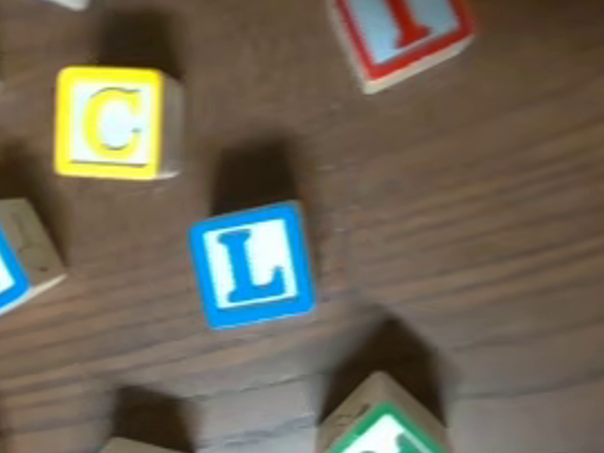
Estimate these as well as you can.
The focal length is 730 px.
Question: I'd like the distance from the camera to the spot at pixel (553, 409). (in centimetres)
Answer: 22.9 centimetres.

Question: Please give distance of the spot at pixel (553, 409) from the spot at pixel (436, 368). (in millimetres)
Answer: 37 millimetres.

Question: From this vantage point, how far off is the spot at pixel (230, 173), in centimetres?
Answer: 22.9 centimetres.

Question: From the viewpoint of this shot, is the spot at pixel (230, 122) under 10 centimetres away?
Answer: No.

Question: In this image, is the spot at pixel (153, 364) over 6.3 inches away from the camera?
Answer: Yes.

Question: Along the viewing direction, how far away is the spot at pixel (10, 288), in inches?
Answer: 8.0 inches.

